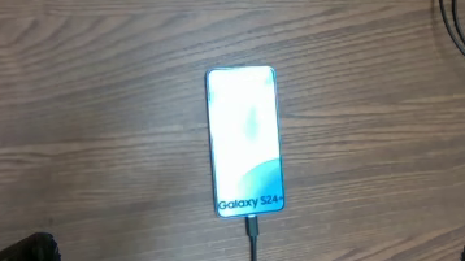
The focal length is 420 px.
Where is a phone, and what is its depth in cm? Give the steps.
Pixel: (242, 87)
Opposite edges: (239, 67), (250, 215)
Apparent size = sqrt((250 - 239)^2 + (215 - 67)^2) = 148 px
Real size ≈ 15.8 cm
Depth = focal length * real size / apparent size = 420 * 15.8 / 148 = 44.8 cm
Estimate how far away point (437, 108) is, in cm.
53.2
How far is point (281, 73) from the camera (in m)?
0.479
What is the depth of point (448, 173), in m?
0.530
